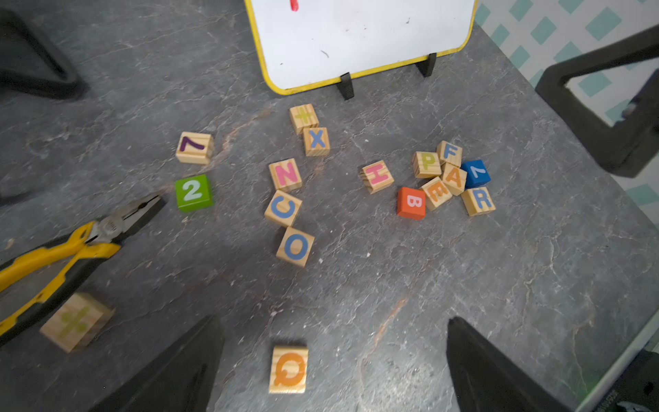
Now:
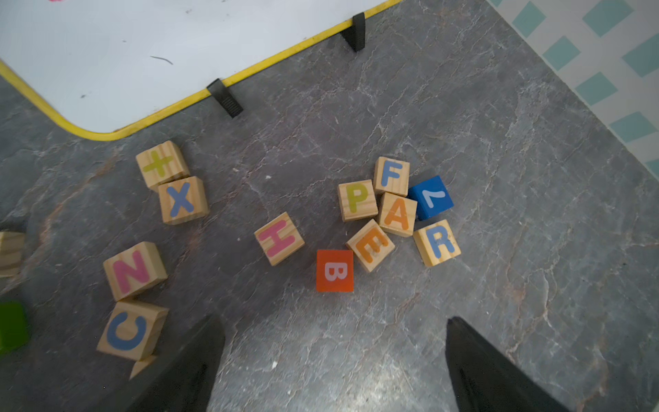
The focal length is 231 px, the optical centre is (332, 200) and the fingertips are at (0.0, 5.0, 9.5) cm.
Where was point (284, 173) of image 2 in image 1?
[377, 140]
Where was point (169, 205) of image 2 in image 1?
[310, 140]
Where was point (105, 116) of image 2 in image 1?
[286, 78]
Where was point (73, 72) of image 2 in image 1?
[285, 49]
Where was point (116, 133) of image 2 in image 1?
[286, 90]
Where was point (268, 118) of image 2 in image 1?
[367, 105]
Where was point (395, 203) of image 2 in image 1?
[452, 170]
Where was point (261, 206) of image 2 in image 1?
[361, 157]
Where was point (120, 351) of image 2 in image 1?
[279, 217]
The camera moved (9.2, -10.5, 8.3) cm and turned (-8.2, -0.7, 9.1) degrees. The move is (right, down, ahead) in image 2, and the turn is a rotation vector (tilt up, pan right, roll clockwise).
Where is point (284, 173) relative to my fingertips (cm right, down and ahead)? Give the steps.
Match in image 1: (377, 140)
Lens distortion: small
With the camera's turn undone = (377, 140) rotated by (8.2, 0.7, -9.1) degrees = (369, 96)
Disparity in x = 369 - 284 = 85 px
Pixels from centre = 369 - 332 = 37 px
Depth = (focal length * move right - pixels from centre * move ahead) / disparity = (231 * 9.2 - 37 * 8.3) / 85 = (2125.2 - 307.1) / 85 = 1818.1 / 85 = 21.4 cm
Right of the camera ≈ -4.4 cm
Down from the camera ≈ -2.3 cm
From the fingertips = (right, down, depth) - fingertips = (-4.4, -2.3, 21.4) - (0.0, 5.0, 9.5) = (-4.4, -7.3, 11.9) cm
Between the fingers? no
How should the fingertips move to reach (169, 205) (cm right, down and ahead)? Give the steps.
Match in image 1: (310, 140)
Lens distortion: small
With the camera's turn undone = (310, 140) rotated by (8.2, 0.7, -9.1) degrees = (300, 108)
Disparity in x = 300 - 169 = 131 px
Pixels from centre = 300 - 332 = -32 px
Depth = (focal length * move right - pixels from centre * move ahead) / disparity = (231 * 9.2 - (-32) * 8.3) / 131 = (2125.2 - (-265.6)) / 131 = 2390.8 / 131 = 18.3 cm
Right of the camera = (x - centre x) * depth / focal length = (169 - 332) * 18.3 / 231 = -12.9 cm
Down from the camera = (y - centre y) * depth / focal length = (205 - 200) * 18.3 / 231 = 0.4 cm
From the fingertips = (right, down, depth) - fingertips = (-12.9, 0.4, 18.3) - (0.0, 5.0, 9.5) = (-12.9, -4.6, 8.8) cm
Between the fingers? no
